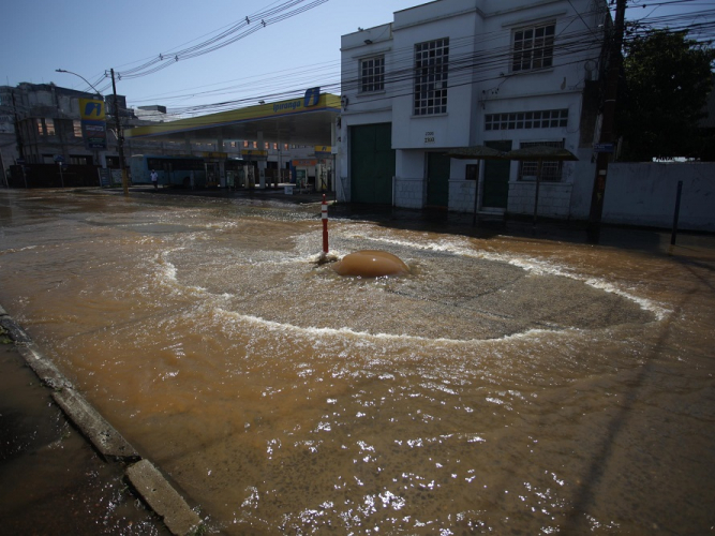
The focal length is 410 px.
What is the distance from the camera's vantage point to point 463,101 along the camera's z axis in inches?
653

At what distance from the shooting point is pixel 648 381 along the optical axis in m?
3.58

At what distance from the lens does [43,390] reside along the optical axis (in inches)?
135

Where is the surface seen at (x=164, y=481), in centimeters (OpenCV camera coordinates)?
(-112, 124, 237)

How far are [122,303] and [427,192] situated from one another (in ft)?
51.7

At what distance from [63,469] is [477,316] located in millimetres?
4302

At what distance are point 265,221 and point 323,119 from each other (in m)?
14.6

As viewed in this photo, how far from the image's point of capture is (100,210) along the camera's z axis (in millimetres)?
18313

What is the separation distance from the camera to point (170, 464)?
259cm

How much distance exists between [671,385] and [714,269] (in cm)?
618

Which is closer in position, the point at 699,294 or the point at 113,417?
the point at 113,417

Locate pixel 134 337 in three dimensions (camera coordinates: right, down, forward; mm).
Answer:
(-2465, 765, 4525)

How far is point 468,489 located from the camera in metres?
2.38

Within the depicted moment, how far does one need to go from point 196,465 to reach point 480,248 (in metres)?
8.54

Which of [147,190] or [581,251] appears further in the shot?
[147,190]

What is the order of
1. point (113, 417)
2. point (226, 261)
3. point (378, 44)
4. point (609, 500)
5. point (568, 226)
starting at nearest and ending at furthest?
point (609, 500) → point (113, 417) → point (226, 261) → point (568, 226) → point (378, 44)

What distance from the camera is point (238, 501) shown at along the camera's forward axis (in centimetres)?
231

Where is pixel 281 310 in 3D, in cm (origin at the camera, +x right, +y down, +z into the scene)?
(-100, 56, 534)

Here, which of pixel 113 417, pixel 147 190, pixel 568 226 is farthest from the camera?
pixel 147 190

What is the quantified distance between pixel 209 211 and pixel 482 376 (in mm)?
16744

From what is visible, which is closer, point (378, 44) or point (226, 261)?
point (226, 261)

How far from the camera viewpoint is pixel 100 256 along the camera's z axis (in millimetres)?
8517

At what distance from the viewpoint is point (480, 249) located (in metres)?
9.76
